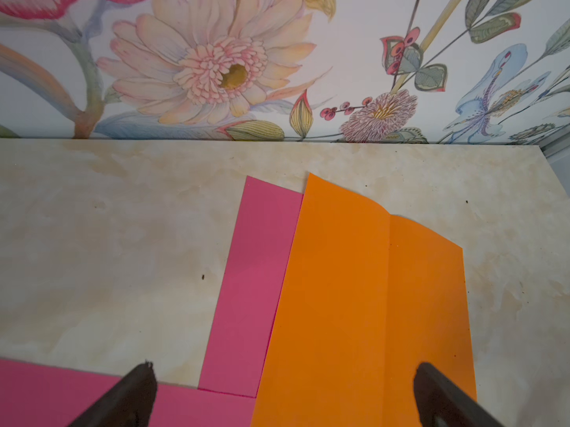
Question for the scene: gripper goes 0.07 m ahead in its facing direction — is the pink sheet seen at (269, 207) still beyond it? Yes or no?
yes
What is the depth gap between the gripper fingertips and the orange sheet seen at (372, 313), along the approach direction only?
0.120 m
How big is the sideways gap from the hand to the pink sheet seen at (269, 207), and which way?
left by 0.015 m
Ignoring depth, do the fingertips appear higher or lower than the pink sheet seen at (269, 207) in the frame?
lower
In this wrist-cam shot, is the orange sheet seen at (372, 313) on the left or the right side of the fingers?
right
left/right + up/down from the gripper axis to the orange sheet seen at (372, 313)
right by 0.078 m, then down by 0.083 m
